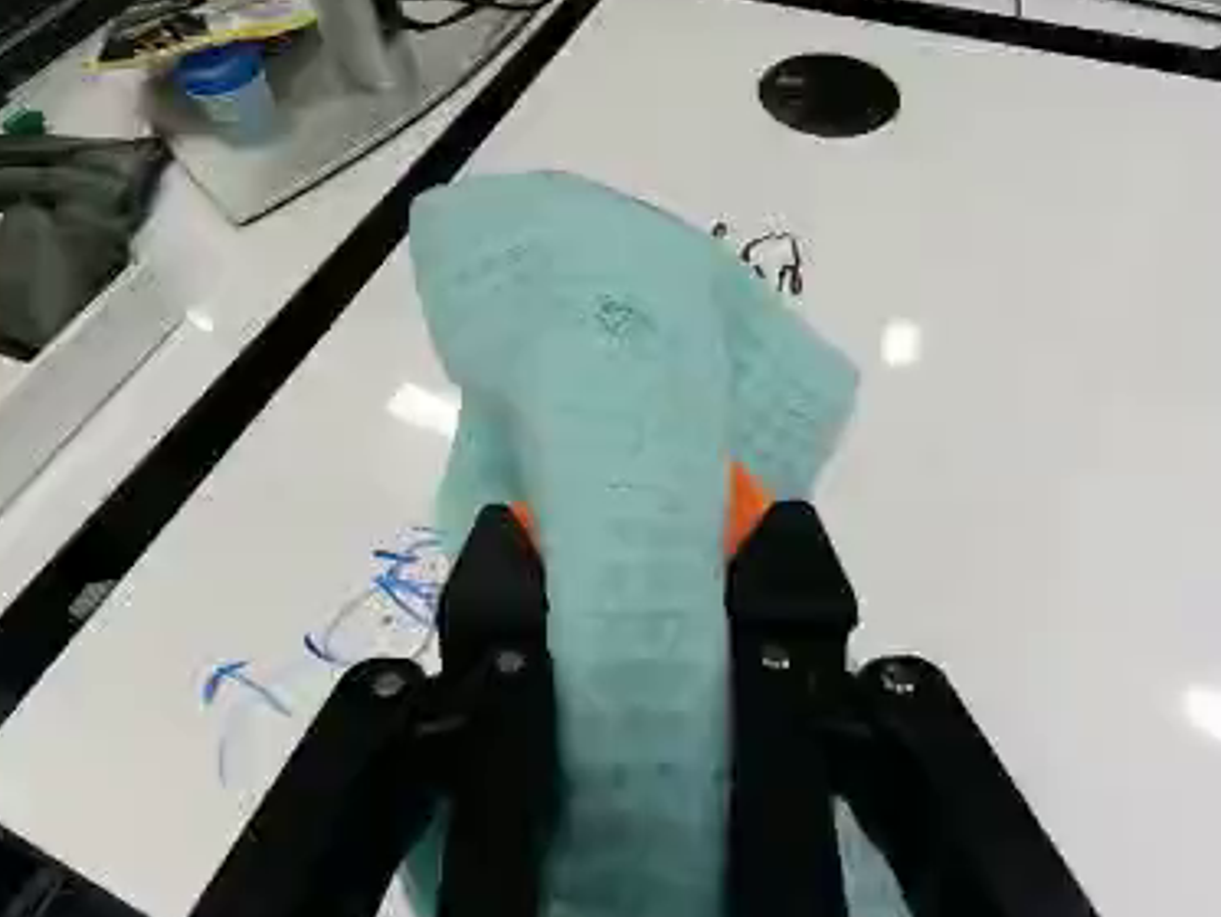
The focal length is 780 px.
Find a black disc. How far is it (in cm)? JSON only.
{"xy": [826, 96], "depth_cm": 49.9}
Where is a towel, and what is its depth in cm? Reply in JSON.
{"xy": [623, 365], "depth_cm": 13.4}
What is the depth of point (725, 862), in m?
0.10
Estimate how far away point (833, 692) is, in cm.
12.6
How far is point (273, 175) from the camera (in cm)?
53.3
